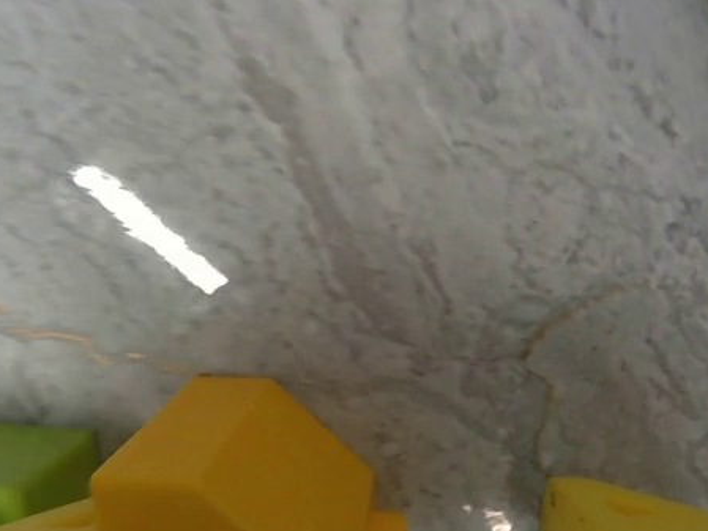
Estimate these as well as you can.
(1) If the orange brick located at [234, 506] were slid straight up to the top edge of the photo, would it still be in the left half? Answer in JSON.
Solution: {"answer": "yes"}
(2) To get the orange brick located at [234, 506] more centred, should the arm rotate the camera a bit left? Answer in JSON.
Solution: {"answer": "yes"}
